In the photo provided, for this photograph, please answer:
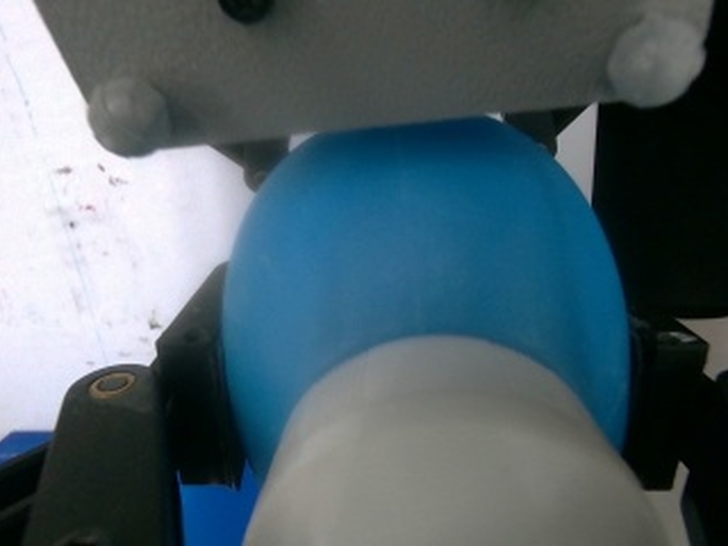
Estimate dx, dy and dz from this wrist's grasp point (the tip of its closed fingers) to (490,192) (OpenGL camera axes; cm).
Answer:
(0.9, 1.8, 4.0)

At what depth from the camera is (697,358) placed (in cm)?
7.5

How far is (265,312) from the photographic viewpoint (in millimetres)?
73

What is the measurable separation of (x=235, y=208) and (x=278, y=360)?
0.708ft

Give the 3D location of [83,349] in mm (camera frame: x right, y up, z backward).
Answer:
(-181, -49, -314)

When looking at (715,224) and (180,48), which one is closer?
(180,48)

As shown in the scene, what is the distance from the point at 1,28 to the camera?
25.1 centimetres

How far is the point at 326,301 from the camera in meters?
0.069

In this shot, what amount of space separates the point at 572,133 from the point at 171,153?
20.8 centimetres

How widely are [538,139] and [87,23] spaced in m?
0.080

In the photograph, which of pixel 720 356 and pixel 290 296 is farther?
pixel 720 356

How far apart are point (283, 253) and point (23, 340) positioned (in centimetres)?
32.4

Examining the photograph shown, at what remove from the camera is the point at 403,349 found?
0.208 feet

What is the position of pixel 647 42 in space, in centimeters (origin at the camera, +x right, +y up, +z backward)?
(3.8, 3.1, -6.6)

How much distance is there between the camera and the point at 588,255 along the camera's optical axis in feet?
0.245

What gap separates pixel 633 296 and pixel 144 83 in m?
0.406

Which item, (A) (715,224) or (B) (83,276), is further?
(A) (715,224)

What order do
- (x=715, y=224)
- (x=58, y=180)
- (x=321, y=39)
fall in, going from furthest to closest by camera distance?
(x=715, y=224) > (x=58, y=180) > (x=321, y=39)

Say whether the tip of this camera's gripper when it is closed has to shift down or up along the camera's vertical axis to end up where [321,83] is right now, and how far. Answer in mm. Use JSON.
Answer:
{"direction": "up", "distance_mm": 30}

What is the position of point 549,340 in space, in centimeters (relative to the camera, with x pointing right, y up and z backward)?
(2.6, -0.9, -6.9)

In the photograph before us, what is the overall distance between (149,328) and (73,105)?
134 millimetres

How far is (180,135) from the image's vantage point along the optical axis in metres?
0.078

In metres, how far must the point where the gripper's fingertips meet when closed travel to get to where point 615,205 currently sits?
0.310

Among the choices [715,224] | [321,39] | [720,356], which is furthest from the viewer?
[720,356]

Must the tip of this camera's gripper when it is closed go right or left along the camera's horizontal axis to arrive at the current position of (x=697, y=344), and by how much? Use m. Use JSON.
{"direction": "right", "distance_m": 0.042}

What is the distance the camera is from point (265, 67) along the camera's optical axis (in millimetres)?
70

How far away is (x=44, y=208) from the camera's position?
28.3 centimetres
